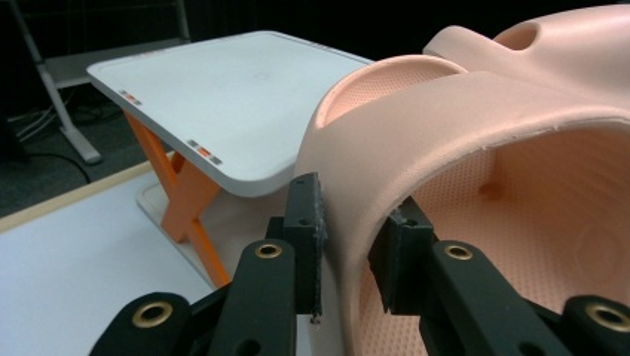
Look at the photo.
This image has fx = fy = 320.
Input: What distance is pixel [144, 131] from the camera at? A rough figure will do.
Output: It's roughly 27 centimetres from the lens.
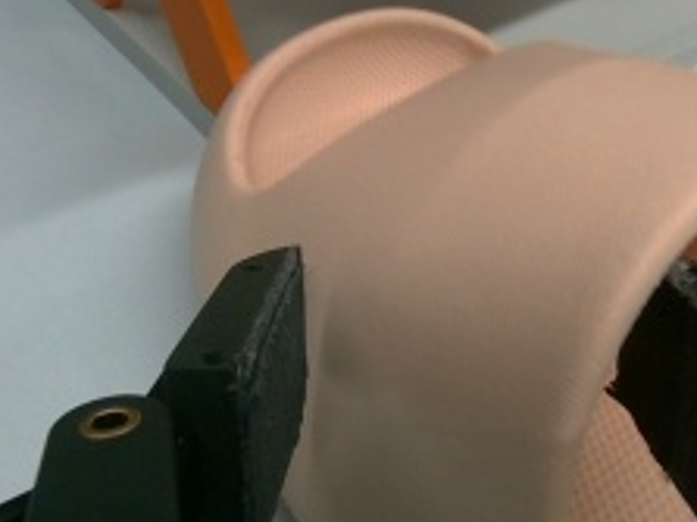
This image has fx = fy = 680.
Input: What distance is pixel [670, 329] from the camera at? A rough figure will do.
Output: It's roughly 8 centimetres from the lens.
